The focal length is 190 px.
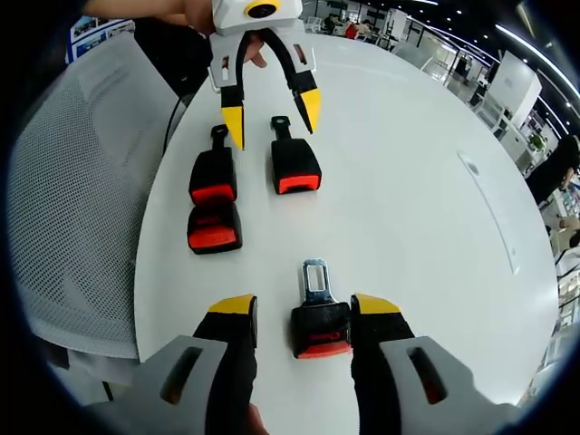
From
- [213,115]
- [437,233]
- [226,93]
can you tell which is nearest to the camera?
[226,93]

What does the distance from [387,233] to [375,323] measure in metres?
0.15

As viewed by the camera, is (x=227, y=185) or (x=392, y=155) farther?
(x=392, y=155)

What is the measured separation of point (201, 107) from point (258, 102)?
0.392ft

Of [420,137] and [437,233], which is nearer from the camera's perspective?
[437,233]

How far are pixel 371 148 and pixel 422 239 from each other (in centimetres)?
16.2

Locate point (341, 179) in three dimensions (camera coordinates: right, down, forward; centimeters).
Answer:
(5.6, -4.7, 23.5)

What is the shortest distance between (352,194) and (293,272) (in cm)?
11.7

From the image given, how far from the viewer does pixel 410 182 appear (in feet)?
0.82

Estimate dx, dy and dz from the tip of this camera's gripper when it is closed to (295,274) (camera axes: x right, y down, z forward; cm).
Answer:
(-0.4, -1.0, 4.6)

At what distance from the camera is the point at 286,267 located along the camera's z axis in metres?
0.17

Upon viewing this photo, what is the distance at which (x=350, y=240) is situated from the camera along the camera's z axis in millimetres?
193

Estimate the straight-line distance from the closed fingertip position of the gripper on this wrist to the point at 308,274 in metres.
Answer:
0.04

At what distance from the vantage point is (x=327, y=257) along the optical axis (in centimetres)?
18.2

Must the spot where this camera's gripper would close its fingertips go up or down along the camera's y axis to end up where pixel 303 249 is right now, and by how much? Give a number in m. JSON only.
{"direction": "up", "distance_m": 0.030}

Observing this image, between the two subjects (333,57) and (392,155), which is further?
(333,57)

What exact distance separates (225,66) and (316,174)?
150 millimetres

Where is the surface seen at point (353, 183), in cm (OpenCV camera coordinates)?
(7.3, -4.3, 23.4)

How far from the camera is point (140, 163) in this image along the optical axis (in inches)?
8.44

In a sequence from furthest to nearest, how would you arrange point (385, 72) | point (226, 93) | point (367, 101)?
point (385, 72)
point (367, 101)
point (226, 93)

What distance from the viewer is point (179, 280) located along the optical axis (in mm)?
154

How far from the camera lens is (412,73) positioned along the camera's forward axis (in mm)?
580

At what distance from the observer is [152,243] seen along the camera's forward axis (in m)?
0.17

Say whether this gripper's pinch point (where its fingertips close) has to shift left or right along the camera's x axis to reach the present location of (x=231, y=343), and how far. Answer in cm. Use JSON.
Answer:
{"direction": "left", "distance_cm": 3.1}

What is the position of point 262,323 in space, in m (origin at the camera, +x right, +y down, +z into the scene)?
(-0.029, 0.091, 0.145)

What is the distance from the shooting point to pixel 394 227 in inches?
8.10

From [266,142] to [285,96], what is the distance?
16.0cm
